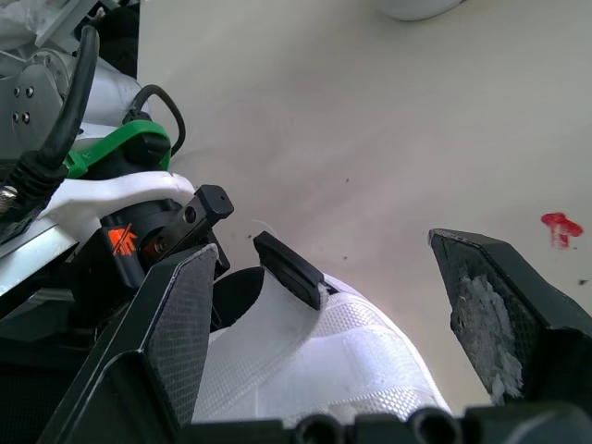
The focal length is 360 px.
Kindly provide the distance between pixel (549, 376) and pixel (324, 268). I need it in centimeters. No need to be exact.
about 11 cm

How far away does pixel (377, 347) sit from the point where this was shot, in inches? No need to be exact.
about 5 in

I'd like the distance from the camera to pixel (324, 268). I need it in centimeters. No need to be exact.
about 17 cm

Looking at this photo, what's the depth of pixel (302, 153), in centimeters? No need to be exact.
about 21 cm

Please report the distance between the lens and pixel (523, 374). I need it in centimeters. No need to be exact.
about 6 cm

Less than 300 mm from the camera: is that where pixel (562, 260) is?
yes

